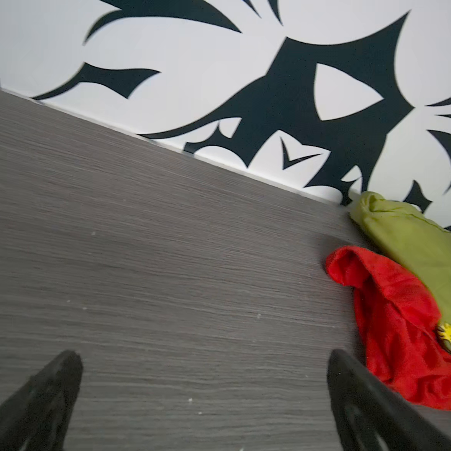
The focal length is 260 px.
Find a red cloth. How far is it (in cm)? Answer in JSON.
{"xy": [396, 310], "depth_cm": 31.4}
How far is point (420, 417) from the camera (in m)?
0.06
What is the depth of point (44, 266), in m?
0.24
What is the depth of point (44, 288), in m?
0.23
